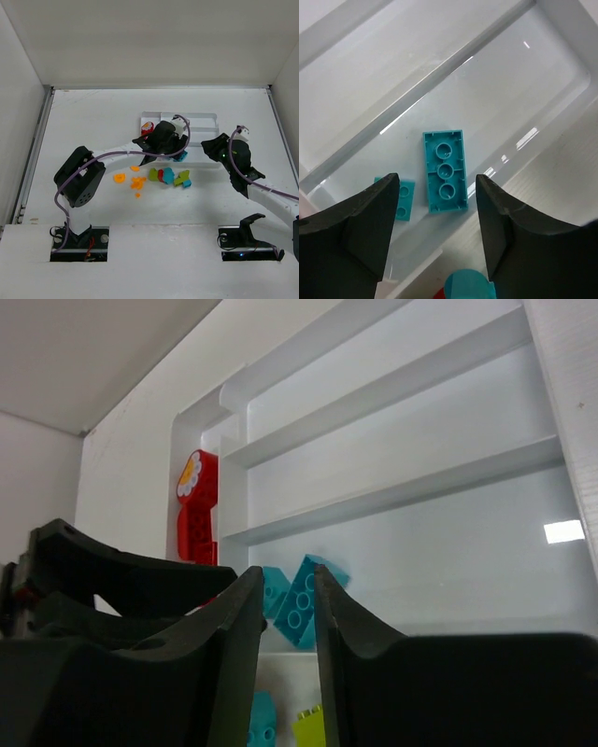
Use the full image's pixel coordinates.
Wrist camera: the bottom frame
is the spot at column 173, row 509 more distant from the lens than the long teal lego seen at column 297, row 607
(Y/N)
Y

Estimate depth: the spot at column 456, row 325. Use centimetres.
25.5 centimetres

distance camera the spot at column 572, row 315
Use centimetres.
20.9 centimetres

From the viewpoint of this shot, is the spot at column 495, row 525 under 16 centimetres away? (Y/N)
N

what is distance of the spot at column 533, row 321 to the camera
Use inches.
7.8 inches

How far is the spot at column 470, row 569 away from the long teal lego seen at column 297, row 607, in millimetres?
124 millimetres

